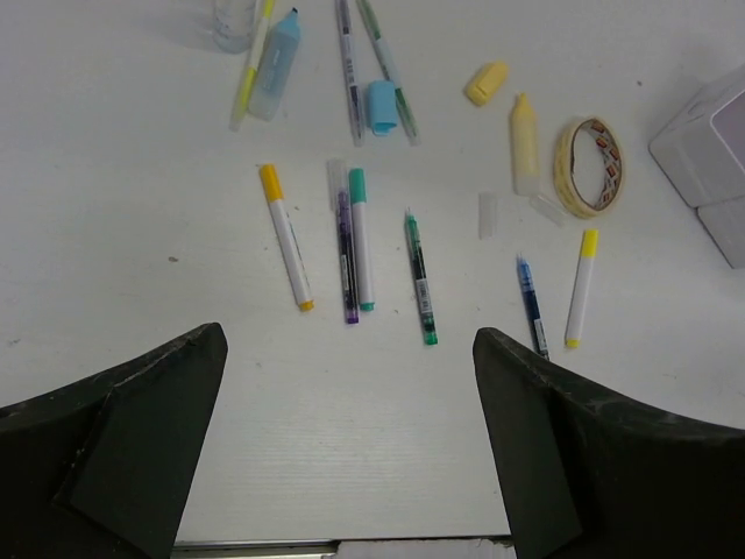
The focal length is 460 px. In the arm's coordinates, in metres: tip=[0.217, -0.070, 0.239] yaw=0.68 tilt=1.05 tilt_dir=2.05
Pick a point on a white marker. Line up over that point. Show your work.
White marker: at (293, 261)
Where the gripper would land: (265, 339)
Gap right in the picture ≈ 0.019 m
Gap up in the picture ≈ 0.062 m
Picture right, in the arm's axes = (cos(yaw), sin(yaw)) = (cos(0.68), sin(0.68)) = (0.778, 0.629)
Picture up, in the arm's axes = (-sin(yaw), cos(yaw)) = (-0.629, 0.778)
Move = gap right * picture right + gap up * picture up = 0.019 * (0.778, 0.629) + 0.062 * (-0.629, 0.778) = (-0.024, 0.060) m
New position = tip + move = (0.217, -0.070) + (-0.024, 0.060) = (0.193, -0.010) m
Length of the move = sqrt((-0.024)^2 + 0.060^2) = 0.065 m
Lined up before moving (within 0.02 m)? 0.065 >= 0.02, so no
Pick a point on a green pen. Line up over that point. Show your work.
Green pen: at (412, 230)
Where the gripper would land: (265, 339)
Gap right in the picture ≈ 0.124 m
Gap up in the picture ≈ 0.096 m
Picture right, in the arm's axes = (cos(yaw), sin(yaw)) = (cos(0.68), sin(0.68)) = (0.778, 0.629)
Picture up, in the arm's axes = (-sin(yaw), cos(yaw)) = (-0.629, 0.778)
Move = gap right * picture right + gap up * picture up = 0.124 * (0.778, 0.629) + 0.096 * (-0.629, 0.778) = (0.036, 0.153) m
New position = tip + move = (0.217, -0.070) + (0.036, 0.153) = (0.253, 0.083) m
Length of the move = sqrt(0.036^2 + 0.153^2) = 0.157 m
Lined up before moving (within 0.02 m)? 0.157 >= 0.02, so no
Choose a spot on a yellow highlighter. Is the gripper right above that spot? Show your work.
Yellow highlighter: at (254, 57)
Where the gripper would land: (265, 339)
Gap right in the picture ≈ -0.017 m
Gap up in the picture ≈ 0.231 m
Picture right, in the arm's axes = (cos(yaw), sin(yaw)) = (cos(0.68), sin(0.68)) = (0.778, 0.629)
Picture up, in the arm's axes = (-sin(yaw), cos(yaw)) = (-0.629, 0.778)
Move = gap right * picture right + gap up * picture up = -0.017 * (0.778, 0.629) + 0.231 * (-0.629, 0.778) = (-0.159, 0.169) m
New position = tip + move = (0.217, -0.070) + (-0.159, 0.169) = (0.058, 0.099) m
Length of the move = sqrt((-0.159)^2 + 0.169^2) = 0.232 m
Lined up (within 0.02 m)? 0.232 >= 0.02, so no
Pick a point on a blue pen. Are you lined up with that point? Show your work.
Blue pen: at (524, 270)
Where the gripper would land: (265, 339)
Gap right in the picture ≈ 0.240 m
Gap up in the picture ≈ 0.064 m
Picture right, in the arm's axes = (cos(yaw), sin(yaw)) = (cos(0.68), sin(0.68)) = (0.778, 0.629)
Picture up, in the arm's axes = (-sin(yaw), cos(yaw)) = (-0.629, 0.778)
Move = gap right * picture right + gap up * picture up = 0.240 * (0.778, 0.629) + 0.064 * (-0.629, 0.778) = (0.146, 0.201) m
New position = tip + move = (0.217, -0.070) + (0.146, 0.201) = (0.363, 0.131) m
Length of the move = sqrt(0.146^2 + 0.201^2) = 0.248 m
Lined up (within 0.02 m)? 0.248 >= 0.02, so no
